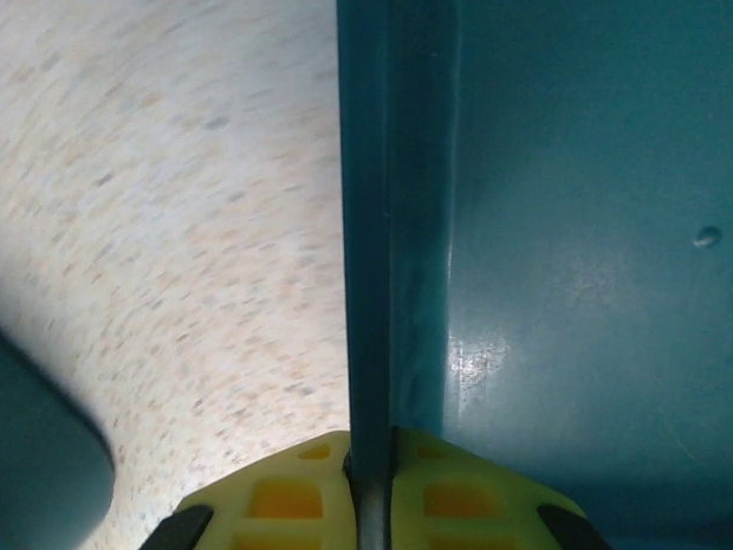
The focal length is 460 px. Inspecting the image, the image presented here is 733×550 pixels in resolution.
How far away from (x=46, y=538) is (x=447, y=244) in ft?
0.658

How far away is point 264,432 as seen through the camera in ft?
0.653

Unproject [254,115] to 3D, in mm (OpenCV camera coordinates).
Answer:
(-38, -55, 159)

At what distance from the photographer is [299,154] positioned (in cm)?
15.9

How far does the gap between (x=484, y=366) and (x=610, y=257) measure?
4.9 centimetres

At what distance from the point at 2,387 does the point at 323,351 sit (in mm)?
156

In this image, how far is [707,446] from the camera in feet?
0.471

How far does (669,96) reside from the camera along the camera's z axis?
120mm

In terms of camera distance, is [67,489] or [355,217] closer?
[355,217]

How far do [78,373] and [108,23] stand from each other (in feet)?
0.513

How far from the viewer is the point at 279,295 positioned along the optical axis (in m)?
0.177

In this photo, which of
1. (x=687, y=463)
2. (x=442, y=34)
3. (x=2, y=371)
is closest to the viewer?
(x=442, y=34)

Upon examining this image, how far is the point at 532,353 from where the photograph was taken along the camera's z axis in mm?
143

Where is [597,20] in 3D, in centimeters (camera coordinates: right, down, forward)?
(5.9, -6.5, 11.8)

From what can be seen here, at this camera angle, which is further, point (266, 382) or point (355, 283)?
point (266, 382)

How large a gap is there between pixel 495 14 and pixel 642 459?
0.465 ft

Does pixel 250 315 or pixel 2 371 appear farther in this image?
pixel 2 371

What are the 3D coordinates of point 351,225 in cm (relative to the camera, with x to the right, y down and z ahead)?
(-0.2, -0.7, 6.2)

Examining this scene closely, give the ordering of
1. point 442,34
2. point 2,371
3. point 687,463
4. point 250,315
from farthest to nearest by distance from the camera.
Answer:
point 2,371 → point 250,315 → point 687,463 → point 442,34

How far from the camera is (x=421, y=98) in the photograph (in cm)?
12.8

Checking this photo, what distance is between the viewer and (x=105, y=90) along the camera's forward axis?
17.3cm

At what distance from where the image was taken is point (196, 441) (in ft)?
0.696

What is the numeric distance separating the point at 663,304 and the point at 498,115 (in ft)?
0.241
